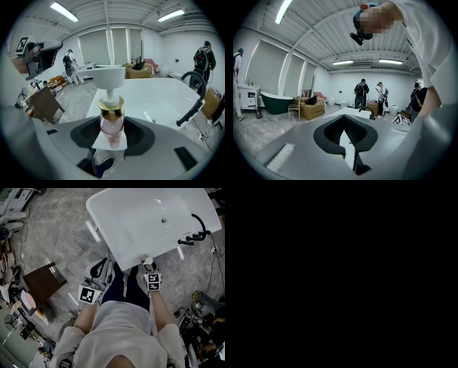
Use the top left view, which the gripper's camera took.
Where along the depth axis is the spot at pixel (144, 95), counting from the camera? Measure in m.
0.72 m
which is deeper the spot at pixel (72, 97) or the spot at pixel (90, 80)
The spot at pixel (90, 80)
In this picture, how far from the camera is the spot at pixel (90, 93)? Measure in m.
1.76 m
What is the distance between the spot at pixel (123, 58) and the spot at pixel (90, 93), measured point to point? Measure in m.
2.59 m
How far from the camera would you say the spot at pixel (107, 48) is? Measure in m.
2.43 m
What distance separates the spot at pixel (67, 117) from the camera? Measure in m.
0.94 m
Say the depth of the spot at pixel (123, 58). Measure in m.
2.75 m
